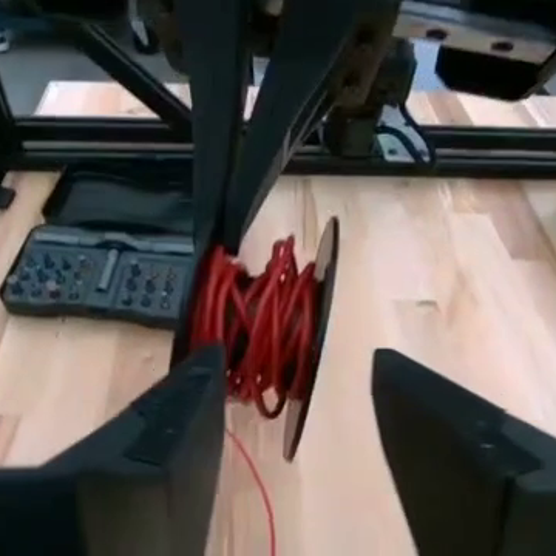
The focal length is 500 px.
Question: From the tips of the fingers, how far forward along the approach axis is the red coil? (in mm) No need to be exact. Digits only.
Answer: 26

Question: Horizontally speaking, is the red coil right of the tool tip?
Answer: No.

